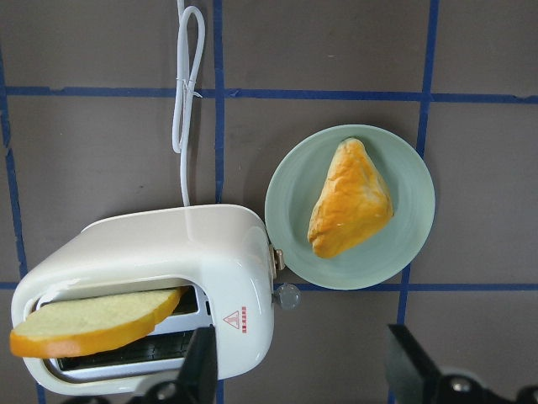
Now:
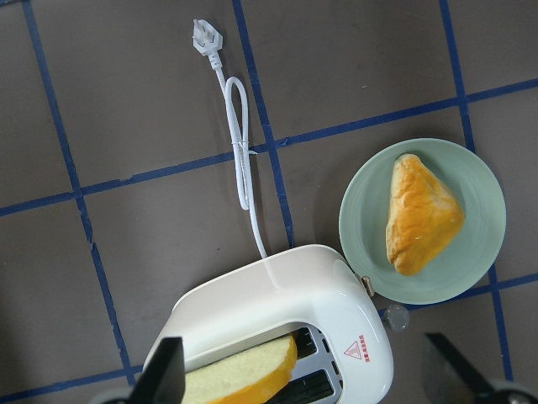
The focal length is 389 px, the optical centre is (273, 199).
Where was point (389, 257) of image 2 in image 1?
[309, 236]
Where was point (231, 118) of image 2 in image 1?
[181, 50]
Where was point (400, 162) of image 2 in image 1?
[344, 145]
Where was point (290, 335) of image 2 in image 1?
[176, 289]
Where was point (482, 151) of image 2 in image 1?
[429, 155]
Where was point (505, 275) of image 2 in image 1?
[418, 279]
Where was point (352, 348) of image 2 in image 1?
[232, 317]
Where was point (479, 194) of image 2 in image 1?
[414, 197]
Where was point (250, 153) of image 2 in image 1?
[194, 95]
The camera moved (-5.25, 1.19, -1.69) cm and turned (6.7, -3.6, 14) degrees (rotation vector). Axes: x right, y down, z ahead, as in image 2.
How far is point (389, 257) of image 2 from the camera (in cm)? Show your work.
Same point in image 1: (309, 236)
Lens distortion: small
Without the rotation = (309, 236) rotated by (-6.7, 3.6, -14) degrees = (348, 270)
Parallax in x = 348 - 389 = -41 px
Pixels from centre = 348 - 273 = 75 px
Depth = (focal length * move right - pixels from centre * move ahead) / parallax = (389 * (-5.25) - 75 * (-1.69)) / (-41) = (-2042.25 - (-126.75)) / (-41) = -1915.5 / (-41) = 46.7 cm
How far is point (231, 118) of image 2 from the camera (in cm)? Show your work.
Same point in image 1: (181, 50)
Lens distortion: small
Without the rotation = (181, 50) rotated by (-6.7, 3.6, -14) degrees = (183, 124)
Parallax in x = 183 - 231 = -48 px
Pixels from centre = 183 - 273 = -90 px
Depth = (focal length * move right - pixels from centre * move ahead) / parallax = (389 * (-5.25) - (-90) * (-1.69)) / (-48) = (-2042.25 - 152.1) / (-48) = -2194.35 / (-48) = 45.7 cm
